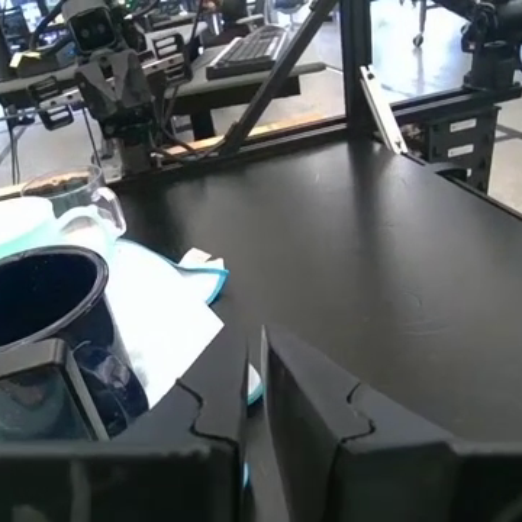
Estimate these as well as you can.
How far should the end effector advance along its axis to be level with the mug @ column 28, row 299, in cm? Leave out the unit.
17.1
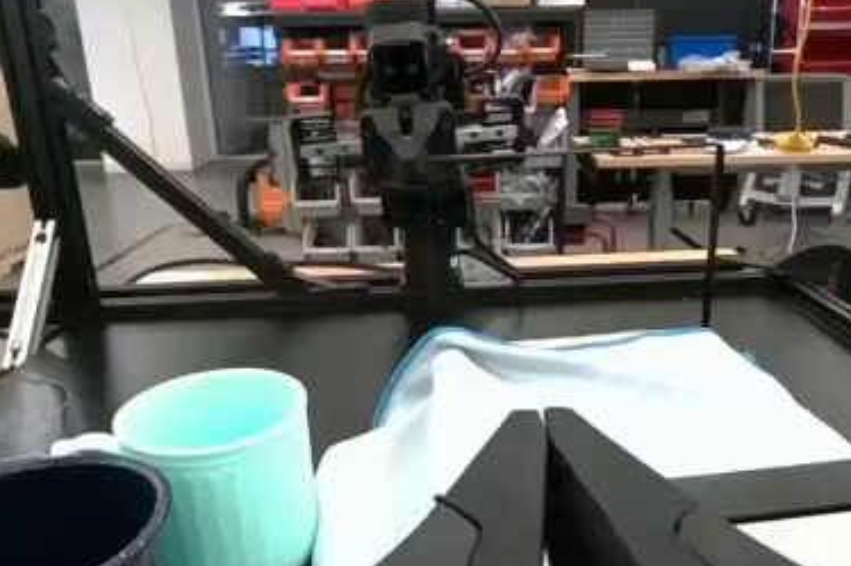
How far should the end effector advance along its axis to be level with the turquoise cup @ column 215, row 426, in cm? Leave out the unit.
23.4
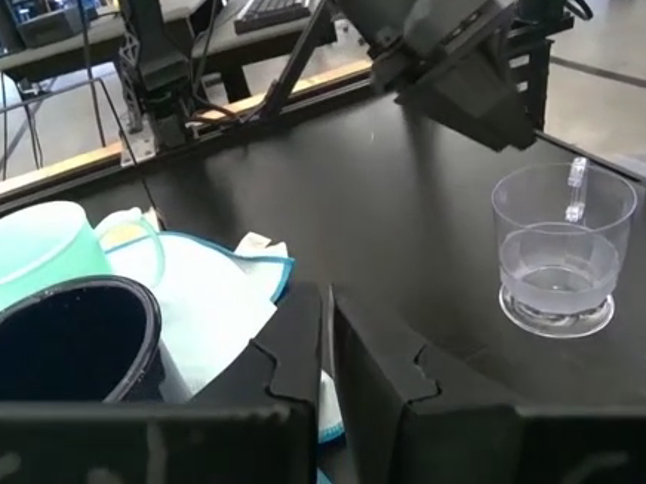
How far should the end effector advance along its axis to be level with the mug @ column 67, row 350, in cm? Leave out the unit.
10.6
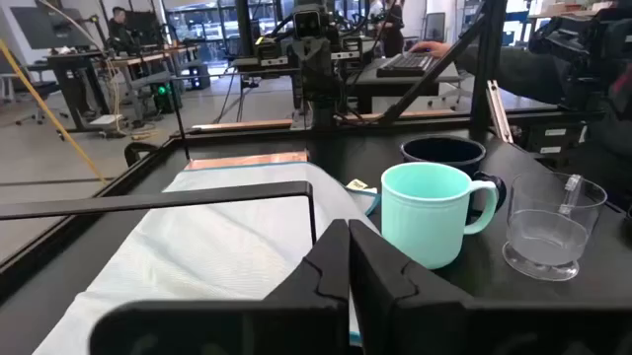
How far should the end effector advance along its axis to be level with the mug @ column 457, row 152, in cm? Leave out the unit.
30.4
